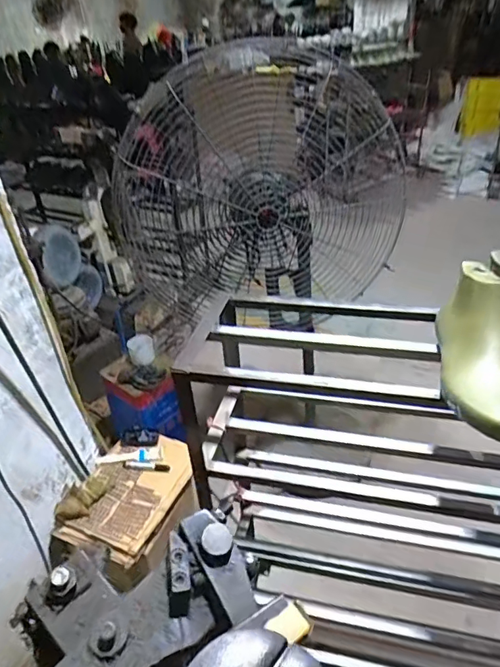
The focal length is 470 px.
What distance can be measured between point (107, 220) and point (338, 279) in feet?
4.21

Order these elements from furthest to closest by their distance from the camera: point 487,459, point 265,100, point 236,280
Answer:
point 236,280 > point 265,100 > point 487,459

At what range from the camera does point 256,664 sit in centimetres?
25.1

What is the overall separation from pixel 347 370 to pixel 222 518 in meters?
0.36

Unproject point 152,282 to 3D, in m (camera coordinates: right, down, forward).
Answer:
(-0.541, -0.282, 2.589)

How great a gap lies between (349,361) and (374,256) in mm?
802

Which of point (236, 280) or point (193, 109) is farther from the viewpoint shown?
point (236, 280)

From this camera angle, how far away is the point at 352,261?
1.40m

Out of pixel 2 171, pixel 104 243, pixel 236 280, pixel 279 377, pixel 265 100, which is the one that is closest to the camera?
pixel 279 377

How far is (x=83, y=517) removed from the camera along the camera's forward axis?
1179mm

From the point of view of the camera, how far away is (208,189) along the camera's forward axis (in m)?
1.25

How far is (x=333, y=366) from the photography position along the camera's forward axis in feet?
2.40

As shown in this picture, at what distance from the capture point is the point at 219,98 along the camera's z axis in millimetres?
1113

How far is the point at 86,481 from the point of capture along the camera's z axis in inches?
47.59

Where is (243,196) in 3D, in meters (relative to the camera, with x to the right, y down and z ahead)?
(-0.018, -0.348, 1.187)

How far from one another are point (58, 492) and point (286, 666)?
42.79 inches

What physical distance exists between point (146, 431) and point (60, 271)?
899 mm

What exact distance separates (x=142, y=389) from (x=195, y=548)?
129.2 centimetres

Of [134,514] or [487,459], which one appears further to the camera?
[134,514]

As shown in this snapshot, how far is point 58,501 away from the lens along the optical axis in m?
1.18

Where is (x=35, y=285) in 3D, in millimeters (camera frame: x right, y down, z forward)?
(-467, -104, 1017)

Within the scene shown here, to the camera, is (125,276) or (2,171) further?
(125,276)

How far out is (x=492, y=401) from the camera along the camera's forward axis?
500 millimetres
